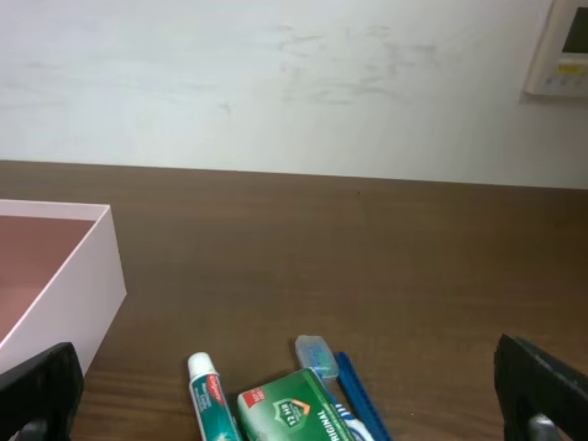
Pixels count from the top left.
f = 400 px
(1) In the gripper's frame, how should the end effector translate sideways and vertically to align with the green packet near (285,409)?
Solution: 7 mm to the right; 134 mm down
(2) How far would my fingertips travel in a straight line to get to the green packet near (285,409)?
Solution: around 167 mm
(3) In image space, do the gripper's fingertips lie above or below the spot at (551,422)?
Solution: above
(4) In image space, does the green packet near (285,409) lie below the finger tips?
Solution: yes
